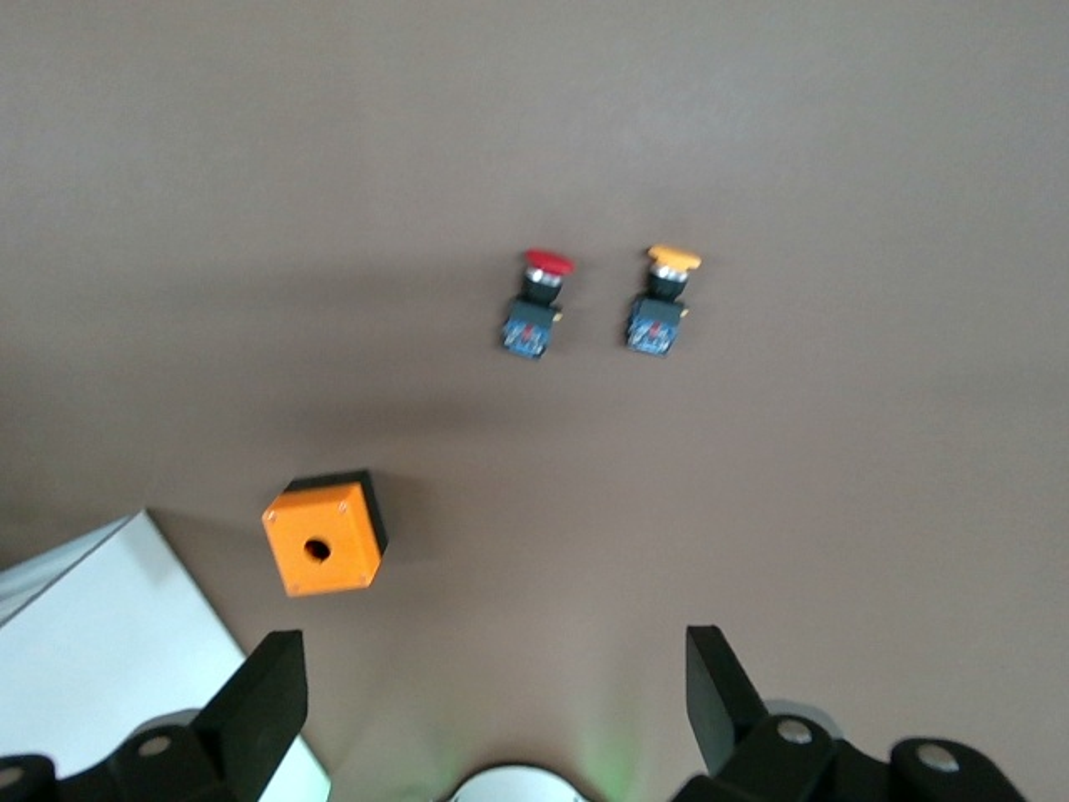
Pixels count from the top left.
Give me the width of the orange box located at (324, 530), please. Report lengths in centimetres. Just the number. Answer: 9.0
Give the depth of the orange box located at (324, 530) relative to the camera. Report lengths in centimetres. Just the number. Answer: 51.1
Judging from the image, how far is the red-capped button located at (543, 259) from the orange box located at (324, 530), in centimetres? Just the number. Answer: 27.2
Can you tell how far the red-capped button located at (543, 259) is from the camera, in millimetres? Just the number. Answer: 478
